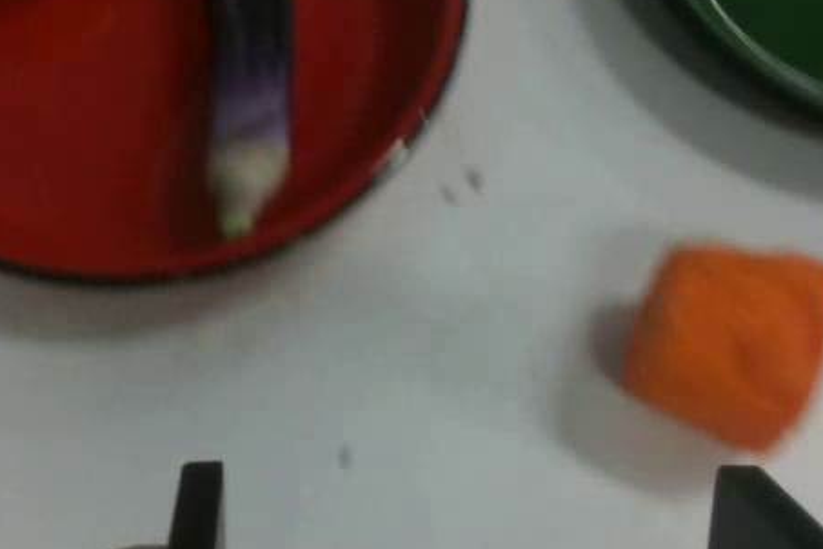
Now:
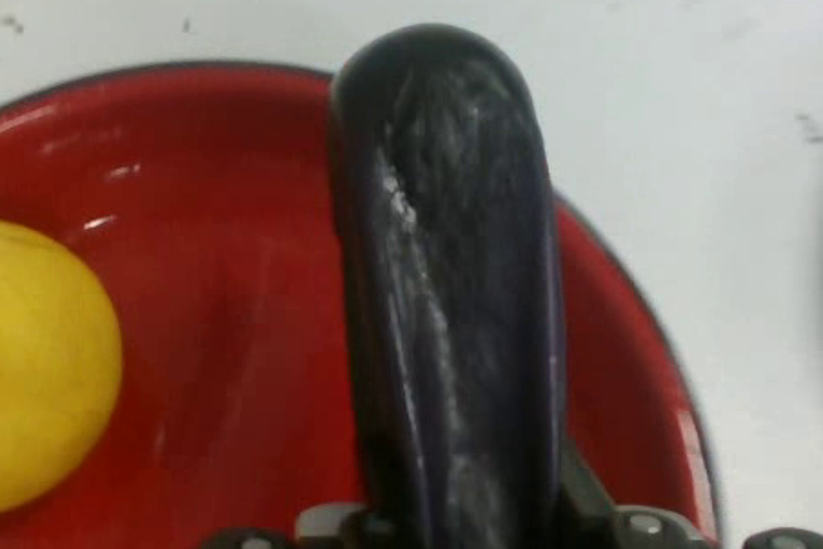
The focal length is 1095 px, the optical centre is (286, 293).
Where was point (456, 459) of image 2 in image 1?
out of view
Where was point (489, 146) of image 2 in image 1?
out of view
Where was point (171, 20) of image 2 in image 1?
out of view
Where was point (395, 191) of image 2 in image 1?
out of view
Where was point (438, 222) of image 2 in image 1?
out of view
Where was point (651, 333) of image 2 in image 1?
out of view
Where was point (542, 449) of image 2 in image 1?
out of view
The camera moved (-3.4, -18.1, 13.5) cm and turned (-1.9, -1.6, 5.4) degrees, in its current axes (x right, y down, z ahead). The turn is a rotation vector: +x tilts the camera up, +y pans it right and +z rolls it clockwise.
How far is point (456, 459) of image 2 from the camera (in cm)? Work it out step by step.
Same point in image 1: out of view, so can't triangulate
Estimated depth ≈ 15.2 cm
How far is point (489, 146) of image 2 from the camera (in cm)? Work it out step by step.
Same point in image 1: out of view, so can't triangulate
Estimated depth ≈ 15.6 cm
